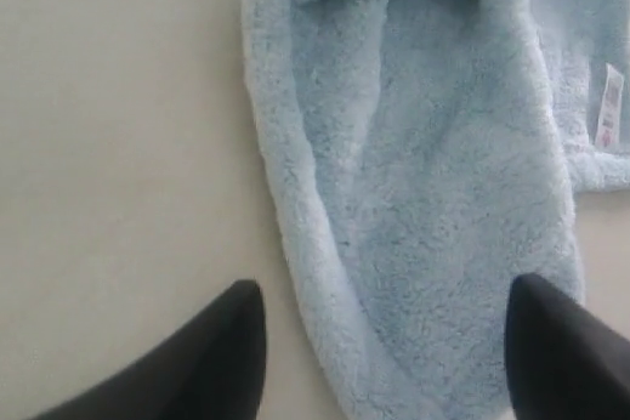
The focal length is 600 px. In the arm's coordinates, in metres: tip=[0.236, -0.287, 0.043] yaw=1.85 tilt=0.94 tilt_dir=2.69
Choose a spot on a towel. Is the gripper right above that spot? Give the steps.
Towel: at (425, 118)
Spot straight below the gripper: (248, 352)
Offset right in the image ≈ 0.066 m
Offset up in the image ≈ 0.086 m
Image right, in the arm's axes = (cos(yaw), sin(yaw)) = (cos(1.85), sin(1.85)) = (-0.276, 0.961)
Image up, in the arm's axes = (-sin(yaw), cos(yaw)) = (-0.961, -0.276)
Move = offset right × image right + offset up × image up = 0.066 × (-0.276, 0.961) + 0.086 × (-0.961, -0.276) = (-0.101, 0.040) m
New position = tip + move = (0.236, -0.287) + (-0.101, 0.040) = (0.135, -0.247) m
Distance to move = √((-0.101)² + 0.040²) = 0.109 m
Lined up (within 0.02 m)? 0.109 ≥ 0.02, so no
